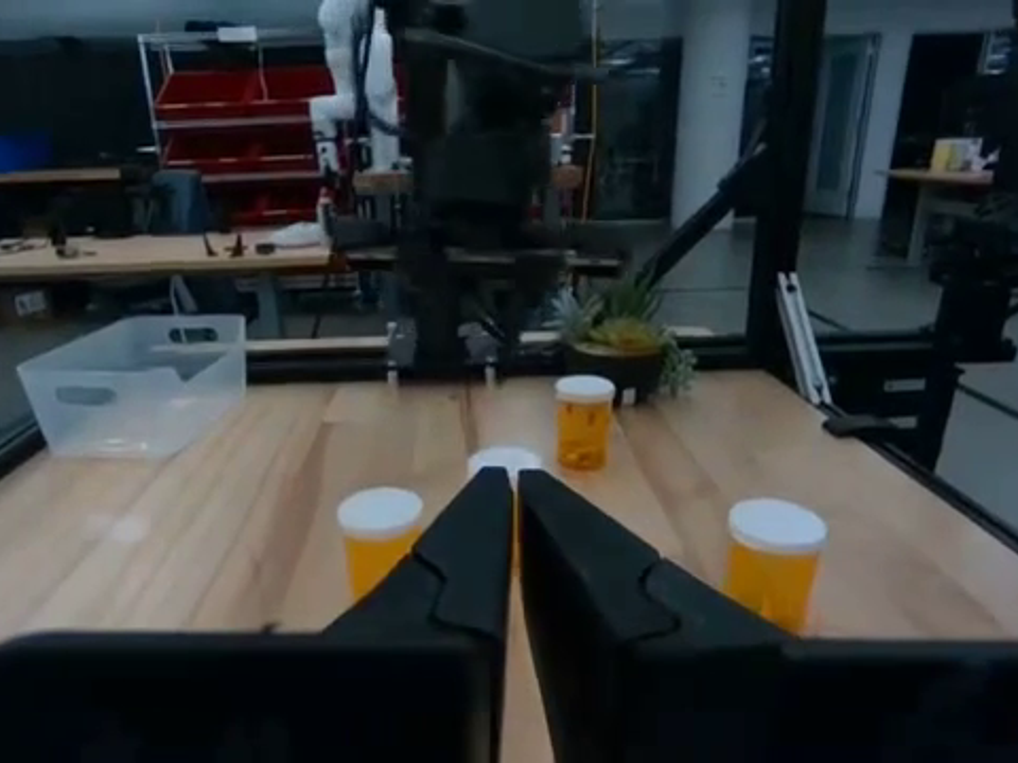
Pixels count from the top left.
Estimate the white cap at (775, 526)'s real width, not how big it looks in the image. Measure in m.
0.046 m
